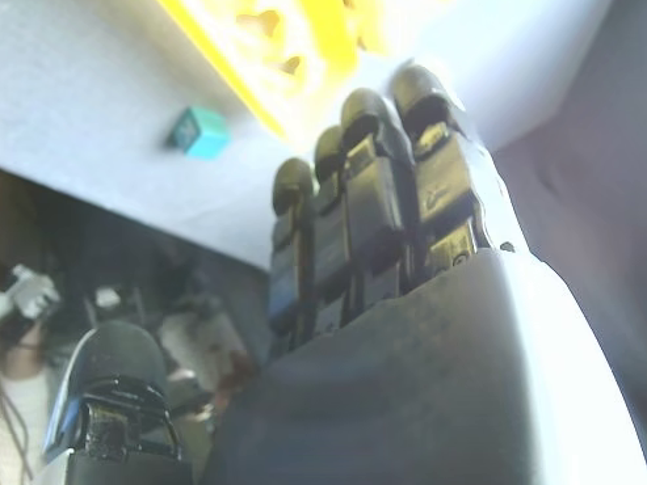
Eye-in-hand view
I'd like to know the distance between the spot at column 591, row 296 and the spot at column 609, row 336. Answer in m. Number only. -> 0.077
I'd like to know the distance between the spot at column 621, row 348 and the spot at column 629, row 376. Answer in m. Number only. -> 0.056
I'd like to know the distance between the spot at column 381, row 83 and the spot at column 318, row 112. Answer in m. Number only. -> 0.101
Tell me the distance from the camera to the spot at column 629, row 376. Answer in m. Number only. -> 0.755
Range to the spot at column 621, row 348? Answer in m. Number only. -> 0.752
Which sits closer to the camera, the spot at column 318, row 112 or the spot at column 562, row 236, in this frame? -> spot at column 318, row 112
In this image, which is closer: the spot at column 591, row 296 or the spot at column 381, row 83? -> spot at column 381, row 83
